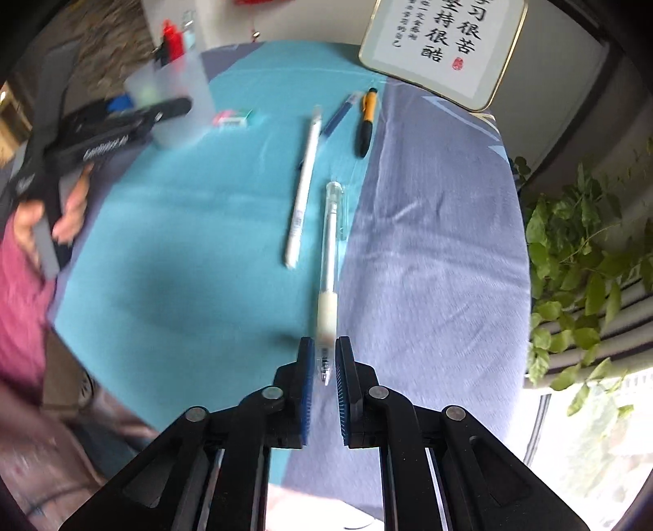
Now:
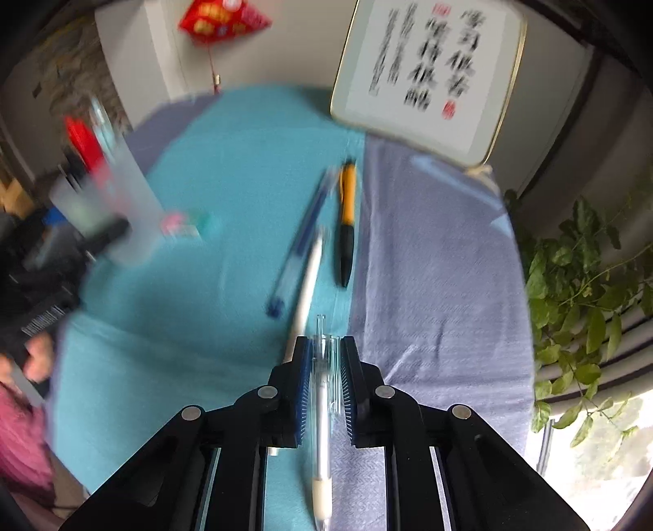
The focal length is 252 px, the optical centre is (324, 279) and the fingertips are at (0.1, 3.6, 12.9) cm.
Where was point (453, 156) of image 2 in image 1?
[459, 101]
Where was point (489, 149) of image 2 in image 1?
[490, 98]
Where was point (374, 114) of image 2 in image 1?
[396, 64]
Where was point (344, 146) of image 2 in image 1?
[369, 82]
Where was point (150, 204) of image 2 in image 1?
[206, 101]
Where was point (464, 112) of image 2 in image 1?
[470, 67]
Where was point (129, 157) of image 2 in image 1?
[199, 62]
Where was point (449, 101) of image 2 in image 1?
[458, 57]
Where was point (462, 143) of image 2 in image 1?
[467, 91]
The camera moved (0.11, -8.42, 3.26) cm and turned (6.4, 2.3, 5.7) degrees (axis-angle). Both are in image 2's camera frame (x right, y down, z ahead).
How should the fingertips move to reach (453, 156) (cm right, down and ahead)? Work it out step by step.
Same point in image 1: (459, 101)
Lens distortion: too large to triangulate
Depth ≈ 22.5 cm
Right of the camera ≈ 14.0 cm
Down from the camera ≈ -13.4 cm
From the fingertips = (right, down, depth) − fingertips = (14.0, -13.4, 22.5) − (0.1, 3.6, 12.9) = (13.9, -17.0, 9.6) cm
Between the fingers? no
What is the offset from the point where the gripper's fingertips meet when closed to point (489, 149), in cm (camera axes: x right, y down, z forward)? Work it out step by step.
Same point in image 1: (490, 98)
Lens distortion: too large to triangulate
Depth ≈ 20.0 cm
Right of the camera ≈ 17.6 cm
Down from the camera ≈ -13.9 cm
From the fingertips = (right, down, depth) − fingertips = (17.6, -13.9, 20.0) − (0.1, 3.6, 12.9) = (17.5, -17.5, 7.1) cm
Between the fingers? no
